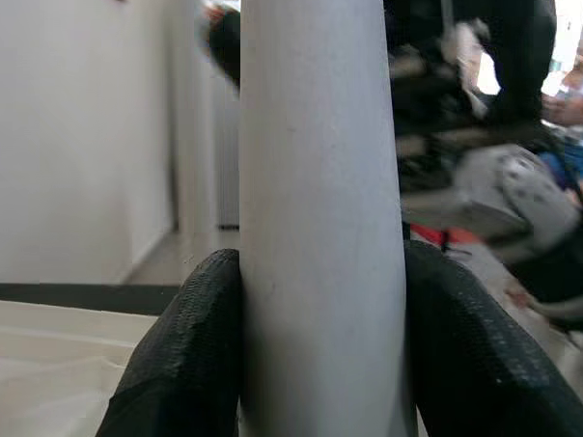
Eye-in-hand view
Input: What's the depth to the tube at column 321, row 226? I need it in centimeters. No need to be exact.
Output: 7 centimeters.
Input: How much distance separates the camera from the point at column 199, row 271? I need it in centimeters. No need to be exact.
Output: 8 centimeters.
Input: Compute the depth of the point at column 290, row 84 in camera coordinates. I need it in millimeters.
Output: 79 millimeters.
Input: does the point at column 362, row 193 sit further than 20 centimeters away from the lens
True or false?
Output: False.
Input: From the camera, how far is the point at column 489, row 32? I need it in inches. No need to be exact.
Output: 5 inches.
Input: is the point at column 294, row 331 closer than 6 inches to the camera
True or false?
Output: True.
